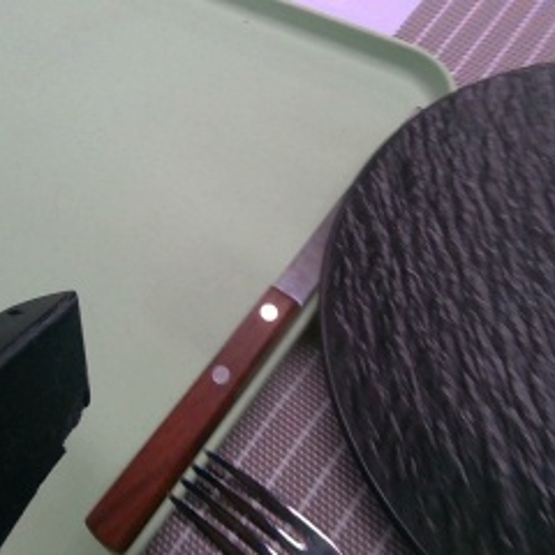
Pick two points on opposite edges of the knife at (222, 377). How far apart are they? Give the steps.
Physical span ~ 1.4 cm
Edges: (208, 366), (239, 390)
Apparent span = sqrt((239 - 208)**2 + (390 - 366)**2) = 39 px
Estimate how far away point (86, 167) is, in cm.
23.1
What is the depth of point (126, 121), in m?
0.241
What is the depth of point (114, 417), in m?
0.178
